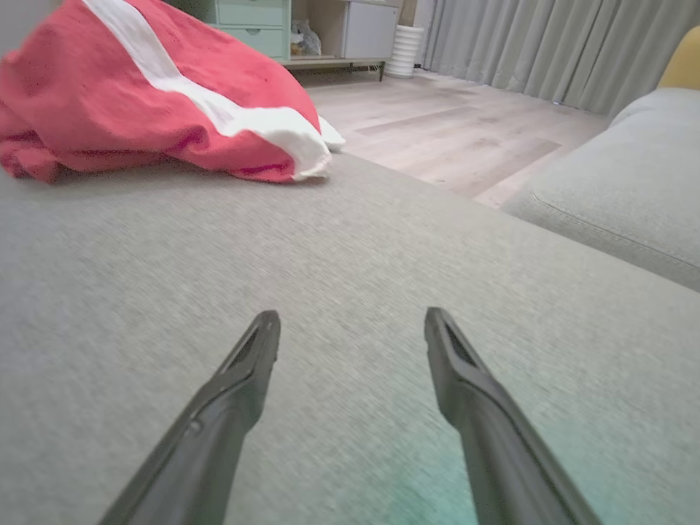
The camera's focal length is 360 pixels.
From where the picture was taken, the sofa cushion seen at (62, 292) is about 16.3 centimeters away.
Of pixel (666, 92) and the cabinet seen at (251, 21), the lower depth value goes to pixel (666, 92).
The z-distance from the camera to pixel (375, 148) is 157.5 centimeters.
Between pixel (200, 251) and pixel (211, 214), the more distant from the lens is pixel (211, 214).
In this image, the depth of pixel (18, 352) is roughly 13.4 centimeters.
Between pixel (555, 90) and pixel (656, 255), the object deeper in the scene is pixel (555, 90).
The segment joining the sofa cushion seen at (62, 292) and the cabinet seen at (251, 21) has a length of 217.8 centimeters.
